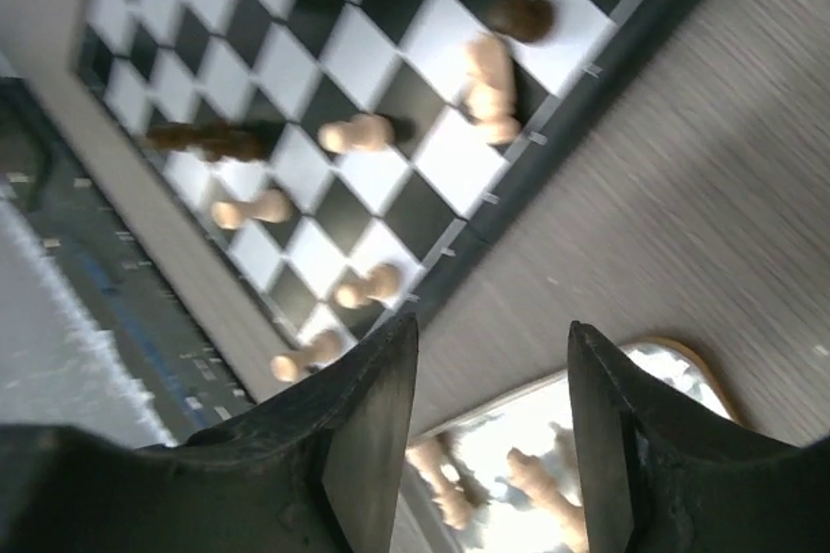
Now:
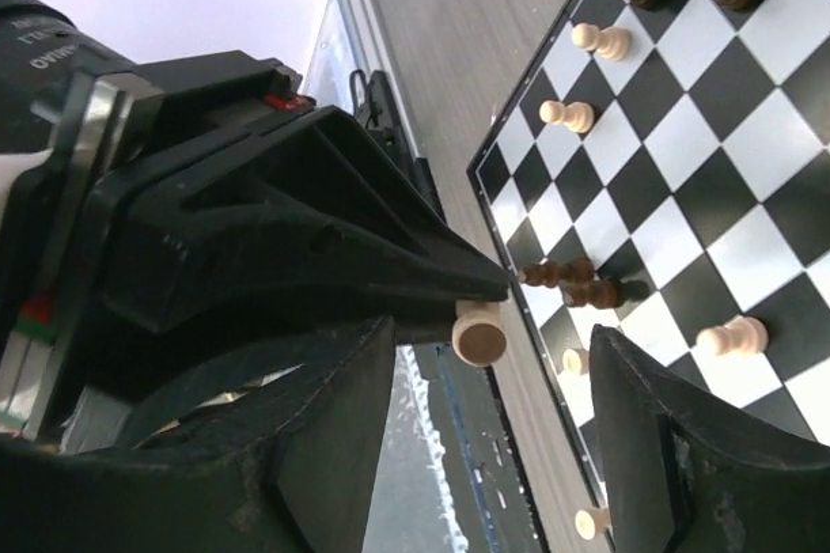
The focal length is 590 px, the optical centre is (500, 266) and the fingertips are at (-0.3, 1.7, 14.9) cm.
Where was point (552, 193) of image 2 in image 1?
[163, 60]
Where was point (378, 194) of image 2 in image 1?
out of view
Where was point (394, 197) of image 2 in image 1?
out of view
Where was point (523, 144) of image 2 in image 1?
[117, 18]
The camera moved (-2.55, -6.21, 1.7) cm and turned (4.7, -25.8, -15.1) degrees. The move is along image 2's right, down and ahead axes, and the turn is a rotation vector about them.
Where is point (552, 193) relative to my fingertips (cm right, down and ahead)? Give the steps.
Match in image 1: (163, 60)
Lens distortion: small
Corrected for the turn = (163, 60) rotated by (-4.7, 25.8, 15.1) degrees = (509, 96)
Parallax in y = 96 - 193 = -97 px
Pixels from centre = 96 - 266 = -170 px
Depth = (focal length * move down - pixels from centre * move ahead) / parallax = (590 * (-6.21) - (-170) * 1.7) / (-97) = (-3663.9 - (-289)) / (-97) = -3374.9 / (-97) = 34.8 cm
Right of the camera = (x - centre x) * depth / focal length = (552 - 500) * 34.8 / 590 = 3.1 cm
Down from the camera = (y - centre y) * depth / focal length = (193 - 266) * 34.8 / 590 = -4.3 cm
From the fingertips = (right, down, depth) - fingertips = (3.1, -4.3, 34.8) - (-0.3, 1.7, 14.9) = (3.4, -6.0, 19.9) cm
Would the fingertips close on that exact spot? no
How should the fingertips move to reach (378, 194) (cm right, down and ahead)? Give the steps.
Match in image 1: out of view, so can't triangulate
Estimated depth: about 18.6 cm
Right of the camera = (x - centre x) * depth / focal length = (378 - 500) * 18.6 / 590 = -3.8 cm
Down from the camera = (y - centre y) * depth / focal length = (194 - 266) * 18.6 / 590 = -2.3 cm
From the fingertips = (right, down, depth) - fingertips = (-3.8, -2.3, 18.6) - (-0.3, 1.7, 14.9) = (-3.5, -4.0, 3.7) cm
Would the fingertips close on that exact spot? no
